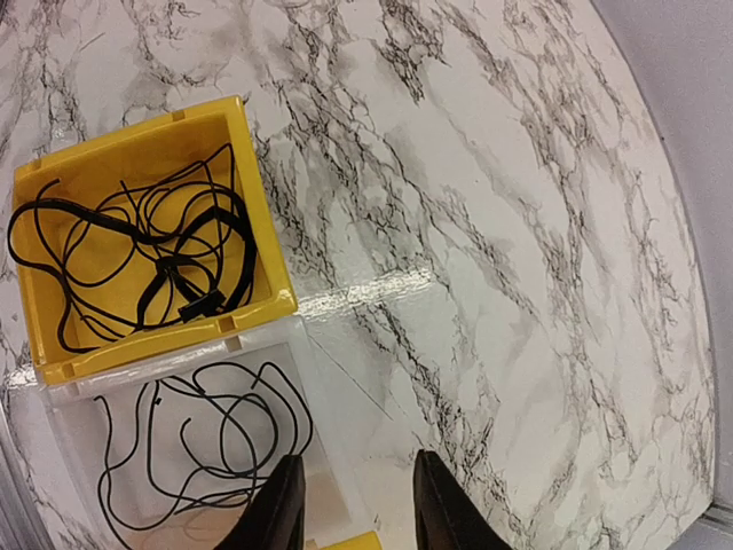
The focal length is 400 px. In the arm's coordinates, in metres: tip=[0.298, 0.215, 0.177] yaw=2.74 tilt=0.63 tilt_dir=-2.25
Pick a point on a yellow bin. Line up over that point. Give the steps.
Yellow bin: pixel (139, 155)
Where the gripper would land: (309, 386)
Error right in the picture ≈ -0.105 m
Error up in the picture ≈ 0.132 m
Picture right, in the arm's axes = (cos(yaw), sin(yaw)) = (cos(2.74), sin(2.74)) = (-0.920, 0.391)
Picture up, in the arm's axes = (-sin(yaw), cos(yaw)) = (-0.391, -0.920)
Move = error right × picture right + error up × picture up = -0.105 × (-0.920, 0.391) + 0.132 × (-0.391, -0.920) = (0.045, -0.162) m
Target = tip + move = (0.298, 0.215) + (0.045, -0.162) = (0.343, 0.053) m
Length of the move = √(0.045² + (-0.162)²) = 0.168 m
Lined up already (within 0.02 m)? 0.168 ≥ 0.02, so no
